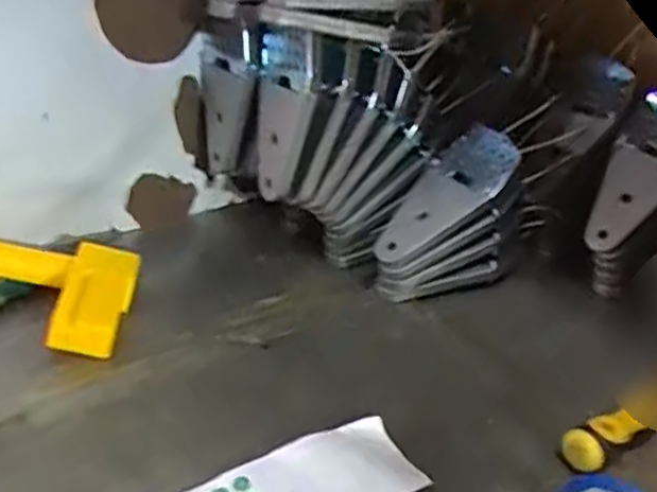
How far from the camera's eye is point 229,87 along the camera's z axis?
0.59 m

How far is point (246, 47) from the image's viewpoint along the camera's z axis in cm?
54.6

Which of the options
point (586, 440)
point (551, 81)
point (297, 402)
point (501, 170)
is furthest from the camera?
point (551, 81)

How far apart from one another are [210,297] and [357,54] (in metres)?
0.24

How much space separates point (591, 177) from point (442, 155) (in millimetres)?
141

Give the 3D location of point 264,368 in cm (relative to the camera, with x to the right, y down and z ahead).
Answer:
(-4.6, 8.8, 51.3)

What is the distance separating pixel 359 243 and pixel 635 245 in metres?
0.23

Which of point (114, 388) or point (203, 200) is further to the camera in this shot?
point (203, 200)

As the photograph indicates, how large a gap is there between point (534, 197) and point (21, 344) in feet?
1.43

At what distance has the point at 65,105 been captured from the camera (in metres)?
0.59

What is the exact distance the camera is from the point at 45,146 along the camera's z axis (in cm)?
63.3

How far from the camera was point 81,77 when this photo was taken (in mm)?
562

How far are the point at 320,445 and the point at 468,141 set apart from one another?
293 millimetres

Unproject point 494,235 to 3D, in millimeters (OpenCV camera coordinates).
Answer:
(136, -8, 594)

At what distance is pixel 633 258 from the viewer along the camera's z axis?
0.60 metres

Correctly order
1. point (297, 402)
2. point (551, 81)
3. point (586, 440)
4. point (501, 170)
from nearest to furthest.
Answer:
1. point (586, 440)
2. point (297, 402)
3. point (501, 170)
4. point (551, 81)

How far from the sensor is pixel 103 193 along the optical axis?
1.990 ft

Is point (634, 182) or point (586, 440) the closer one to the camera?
point (586, 440)

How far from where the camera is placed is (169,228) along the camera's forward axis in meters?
0.65

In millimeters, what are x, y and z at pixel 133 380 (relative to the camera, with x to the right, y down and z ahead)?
(-133, 91, 485)

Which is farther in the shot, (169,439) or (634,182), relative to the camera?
(634,182)

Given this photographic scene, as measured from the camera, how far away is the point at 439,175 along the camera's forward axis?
591 millimetres

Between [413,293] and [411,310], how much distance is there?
0.050ft
